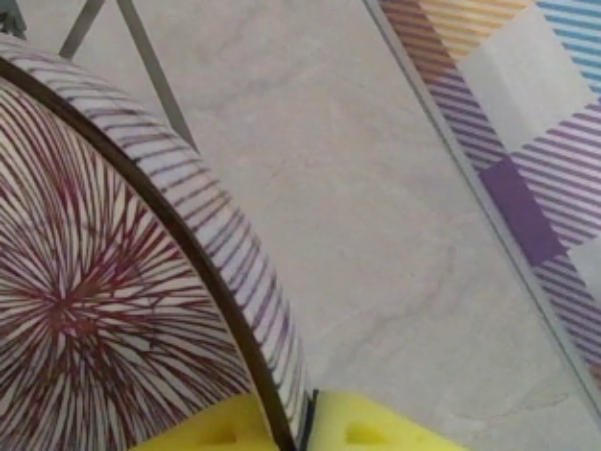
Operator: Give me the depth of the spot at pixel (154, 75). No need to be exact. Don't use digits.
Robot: forty-three centimetres
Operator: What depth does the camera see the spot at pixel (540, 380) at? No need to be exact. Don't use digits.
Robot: fifty centimetres
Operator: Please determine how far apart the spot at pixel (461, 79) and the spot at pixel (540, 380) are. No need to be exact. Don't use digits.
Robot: twenty-five centimetres
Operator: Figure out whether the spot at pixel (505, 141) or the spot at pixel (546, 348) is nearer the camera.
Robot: the spot at pixel (546, 348)
